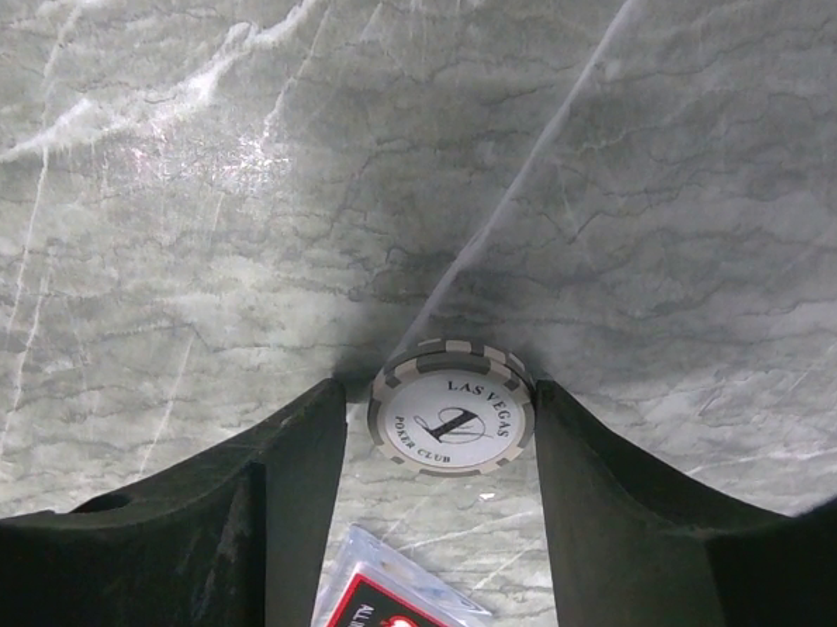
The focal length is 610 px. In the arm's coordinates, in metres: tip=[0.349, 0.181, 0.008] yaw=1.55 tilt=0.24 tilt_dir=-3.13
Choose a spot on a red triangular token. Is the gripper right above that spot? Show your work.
Red triangular token: at (377, 617)
Where the gripper would land: (437, 388)
Gap right in the picture: about -0.022 m
Gap up in the picture: about -0.097 m
Picture right, in the arm's axes = (cos(yaw), sin(yaw)) = (cos(1.55), sin(1.55)) = (0.021, 1.000)
Picture up, in the arm's axes = (-sin(yaw), cos(yaw)) = (-1.000, 0.021)
Move = gap right * picture right + gap up * picture up = -0.022 * (0.021, 1.000) + (-0.097) * (-1.000, 0.021) = (0.097, -0.024) m
Target = tip + move = (0.349, 0.181) + (0.097, -0.024) = (0.446, 0.157) m
Length of the move = sqrt(0.097^2 + (-0.024)^2) = 0.100 m
Lined up (within 0.02 m)? 0.100 >= 0.02, so no
